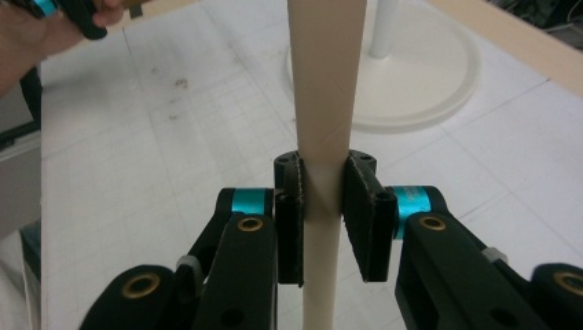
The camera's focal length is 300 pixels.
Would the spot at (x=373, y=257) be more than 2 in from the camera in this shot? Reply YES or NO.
YES.

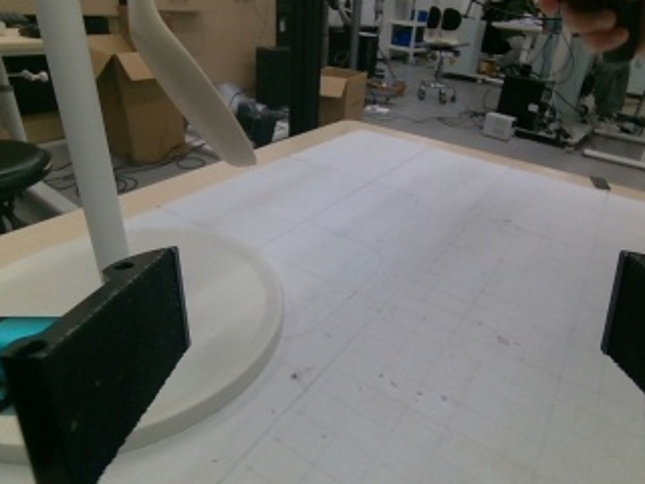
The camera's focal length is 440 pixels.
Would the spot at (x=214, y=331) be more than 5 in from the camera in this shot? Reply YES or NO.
YES.

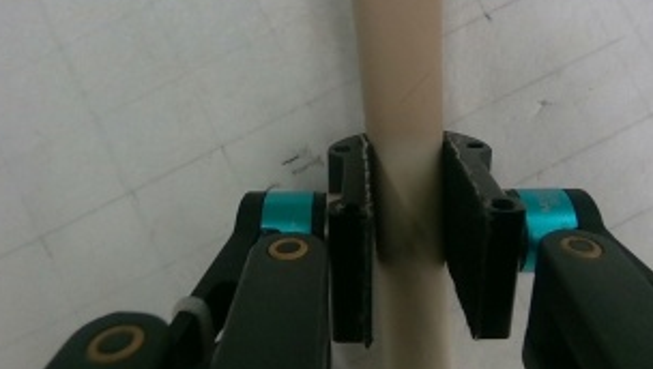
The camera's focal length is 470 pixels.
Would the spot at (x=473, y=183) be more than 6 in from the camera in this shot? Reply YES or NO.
NO.

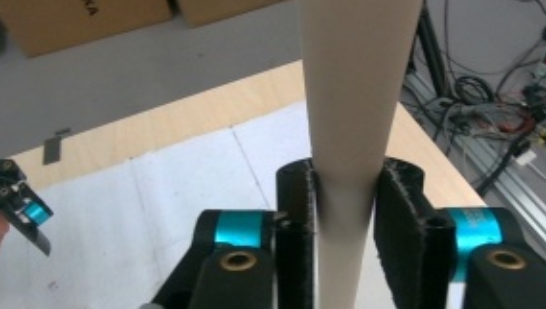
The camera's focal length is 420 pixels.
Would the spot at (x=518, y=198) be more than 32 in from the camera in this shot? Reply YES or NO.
YES.

